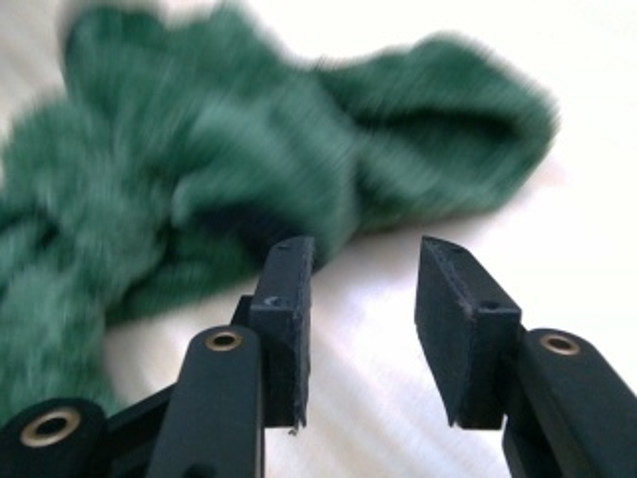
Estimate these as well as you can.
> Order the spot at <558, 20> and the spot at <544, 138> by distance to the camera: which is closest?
The spot at <544, 138>.
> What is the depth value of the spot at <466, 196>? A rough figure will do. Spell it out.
One hundred seventy-three millimetres.
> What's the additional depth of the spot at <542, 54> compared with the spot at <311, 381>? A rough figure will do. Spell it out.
Seventy-five millimetres.
